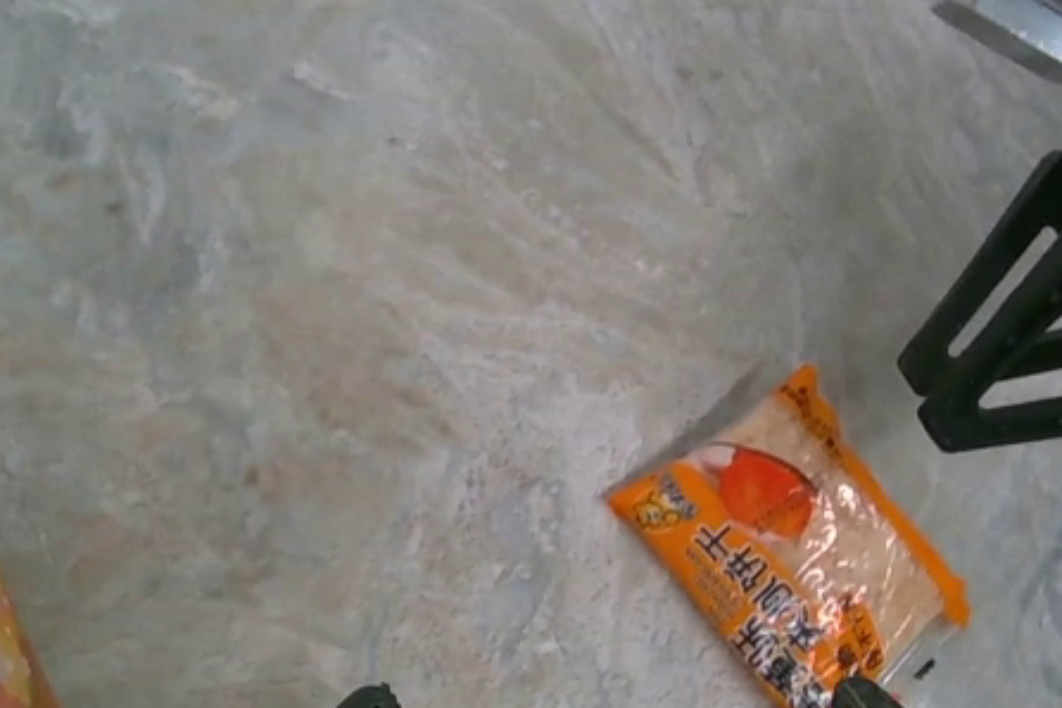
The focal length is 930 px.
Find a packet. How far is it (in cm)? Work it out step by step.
Location: (773, 523)
Edge pixels: (713, 437), (894, 669)
Apparent span = sqrt((894 - 713)^2 + (669 - 437)^2) = 294 px
Real span: about 8.5 cm
Depth = focal length * real span / apparent span = 930 * 8.5 / 294 = 26.9 cm
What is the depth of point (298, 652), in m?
0.239
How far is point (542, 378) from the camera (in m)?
0.289
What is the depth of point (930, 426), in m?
0.248
